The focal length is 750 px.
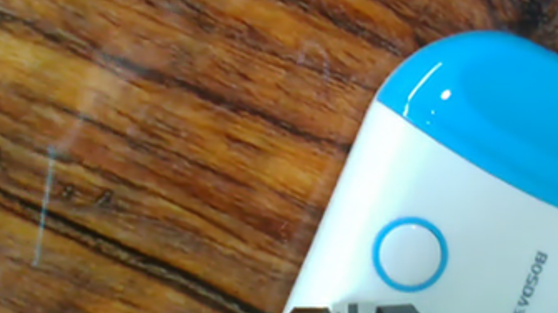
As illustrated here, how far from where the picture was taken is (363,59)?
27.6 cm

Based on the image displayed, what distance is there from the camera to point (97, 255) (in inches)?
10.98

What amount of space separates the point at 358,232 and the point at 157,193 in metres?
0.074

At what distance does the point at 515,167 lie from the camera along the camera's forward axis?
10.21 inches

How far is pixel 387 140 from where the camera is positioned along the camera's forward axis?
261mm

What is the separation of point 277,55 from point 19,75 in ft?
0.285

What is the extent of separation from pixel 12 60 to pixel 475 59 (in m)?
0.158

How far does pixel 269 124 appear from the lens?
0.913 ft

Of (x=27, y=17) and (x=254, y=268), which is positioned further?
(x=254, y=268)

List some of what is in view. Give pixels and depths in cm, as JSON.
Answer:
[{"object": "button", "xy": [410, 255], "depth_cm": 26.0}]

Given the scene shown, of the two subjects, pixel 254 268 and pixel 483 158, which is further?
pixel 254 268

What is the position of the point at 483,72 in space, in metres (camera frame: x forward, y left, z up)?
(0.261, -0.073, 0.030)

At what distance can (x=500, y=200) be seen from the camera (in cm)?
25.9

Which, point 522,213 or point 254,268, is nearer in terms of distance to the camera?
point 522,213

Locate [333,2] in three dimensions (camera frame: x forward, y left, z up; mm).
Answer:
(272, -20, 56)

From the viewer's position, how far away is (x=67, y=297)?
0.920 feet

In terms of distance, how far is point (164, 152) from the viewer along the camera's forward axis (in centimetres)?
27.5
